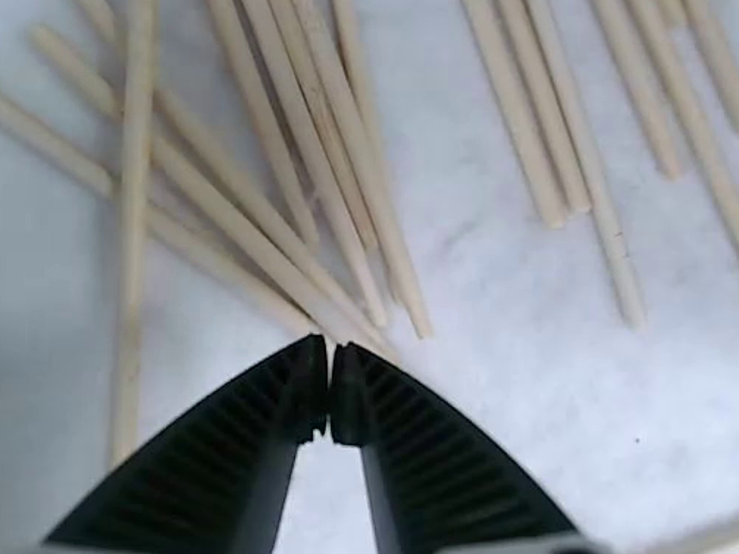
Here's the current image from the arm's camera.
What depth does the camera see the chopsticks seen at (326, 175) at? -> about 164 millimeters
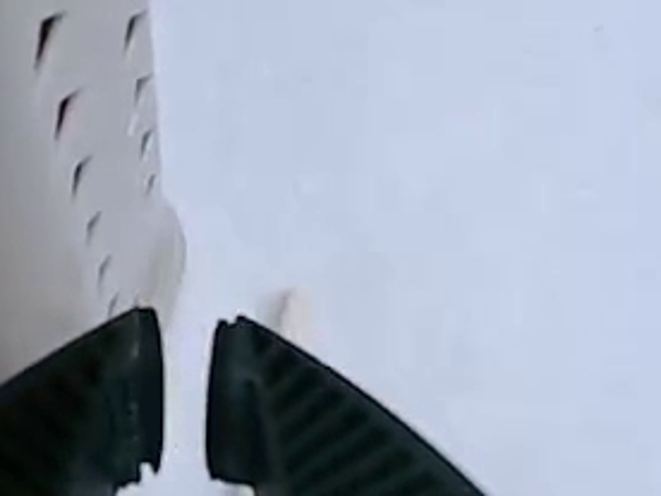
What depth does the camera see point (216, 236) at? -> about 259 millimeters
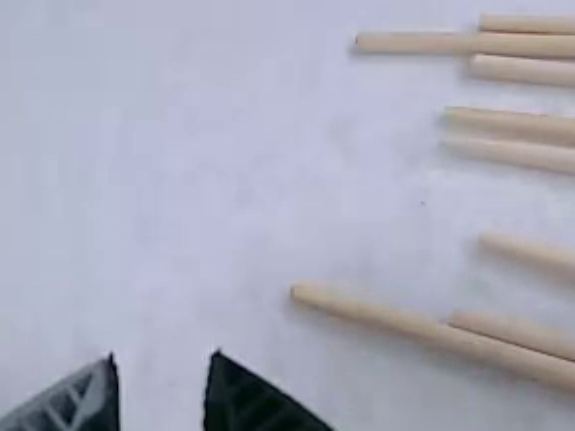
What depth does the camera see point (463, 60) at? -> about 259 millimeters
